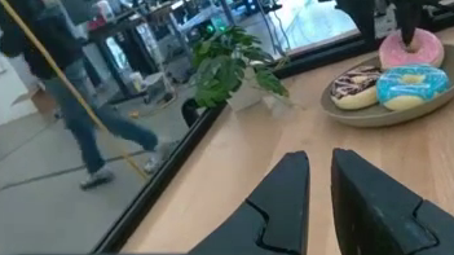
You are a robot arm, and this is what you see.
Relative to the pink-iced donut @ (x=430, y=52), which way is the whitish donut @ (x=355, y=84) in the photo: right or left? left
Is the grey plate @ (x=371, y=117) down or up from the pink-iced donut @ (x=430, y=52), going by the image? down
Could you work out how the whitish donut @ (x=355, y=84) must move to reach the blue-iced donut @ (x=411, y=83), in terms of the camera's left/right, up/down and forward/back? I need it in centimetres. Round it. 5 cm to the right, then 0 cm up, then 7 cm back
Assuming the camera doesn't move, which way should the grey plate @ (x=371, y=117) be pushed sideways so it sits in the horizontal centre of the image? left
